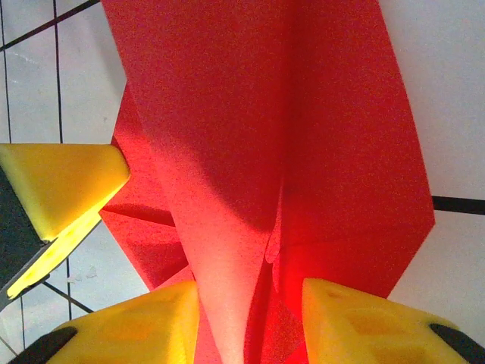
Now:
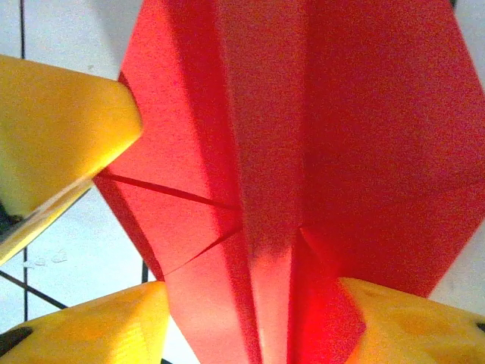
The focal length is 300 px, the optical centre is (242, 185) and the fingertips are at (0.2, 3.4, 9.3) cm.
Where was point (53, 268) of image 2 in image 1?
[87, 281]
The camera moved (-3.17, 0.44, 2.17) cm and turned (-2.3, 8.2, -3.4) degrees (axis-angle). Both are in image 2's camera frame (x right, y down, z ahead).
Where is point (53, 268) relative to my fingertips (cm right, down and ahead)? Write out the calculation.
Match in image 1: (87, 281)
Lens distortion: small
Corrected for the turn = (87, 281) rotated by (2.3, -8.2, 3.4) degrees = (24, 265)
Parallax in x = 24 - 53 = -29 px
Pixels from centre = 24 - 242 = -218 px
Depth = (focal length · move right - pixels from centre · move ahead) / parallax = (300 · (-3.17) - (-218) · 2.17) / (-29) = (-951 - (-473.06)) / (-29) = -477.94 / (-29) = 16.5 cm
Right of the camera = (x - centre x) · depth / focal length = (53 - 242) · 16.5 / 300 = -10.4 cm
Down from the camera = (y - centre y) · depth / focal length = (268 - 185) · 16.5 / 300 = 4.6 cm
From the fingertips = (right, down, depth) - fingertips = (-10.4, 4.6, 16.5) - (0.2, 3.4, 9.3) = (-10.6, 1.2, 7.2) cm
Between the fingers? no
